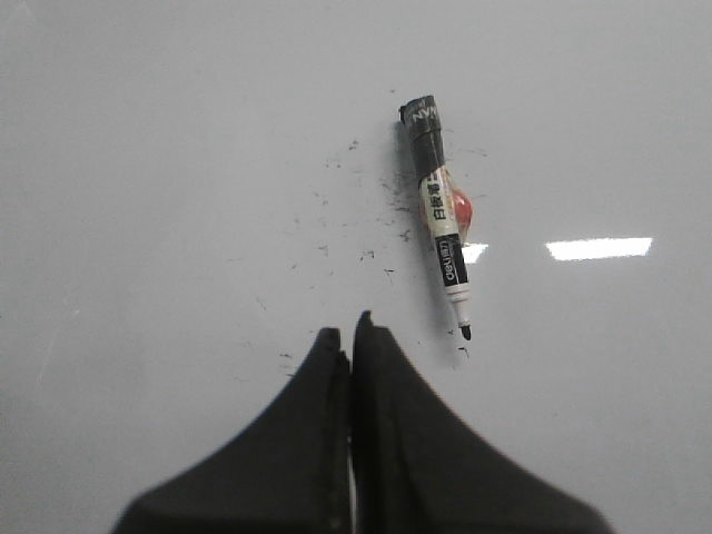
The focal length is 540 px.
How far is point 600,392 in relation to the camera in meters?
0.308

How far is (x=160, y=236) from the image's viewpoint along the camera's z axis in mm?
347

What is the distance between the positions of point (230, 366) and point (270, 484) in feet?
0.931

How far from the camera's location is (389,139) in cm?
33.7

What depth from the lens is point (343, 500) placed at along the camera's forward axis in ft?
0.223

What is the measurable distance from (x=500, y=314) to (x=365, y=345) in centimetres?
22.1

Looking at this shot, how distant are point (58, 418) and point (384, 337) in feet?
1.007

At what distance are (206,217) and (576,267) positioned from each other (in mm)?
226

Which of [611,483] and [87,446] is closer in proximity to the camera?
[611,483]

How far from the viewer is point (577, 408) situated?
308 mm

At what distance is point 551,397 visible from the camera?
1.019ft

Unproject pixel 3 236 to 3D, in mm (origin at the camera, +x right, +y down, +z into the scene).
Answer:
(-231, -4, 360)

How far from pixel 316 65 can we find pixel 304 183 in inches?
2.99

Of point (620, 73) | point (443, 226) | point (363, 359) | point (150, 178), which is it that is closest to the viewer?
point (363, 359)

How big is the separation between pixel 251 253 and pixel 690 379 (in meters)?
0.261

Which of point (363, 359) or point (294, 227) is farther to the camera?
point (294, 227)

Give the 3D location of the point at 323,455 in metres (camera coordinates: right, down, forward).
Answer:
(-0.004, 0.027, 0.070)

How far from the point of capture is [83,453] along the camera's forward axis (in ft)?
1.102

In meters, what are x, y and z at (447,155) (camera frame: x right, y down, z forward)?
(0.055, -0.053, 0.333)

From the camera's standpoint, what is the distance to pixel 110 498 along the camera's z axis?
331 mm

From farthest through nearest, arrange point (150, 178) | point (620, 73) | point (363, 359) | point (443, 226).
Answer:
point (150, 178) → point (620, 73) → point (443, 226) → point (363, 359)

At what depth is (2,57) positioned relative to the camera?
1.225 ft

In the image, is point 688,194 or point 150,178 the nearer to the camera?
point 688,194
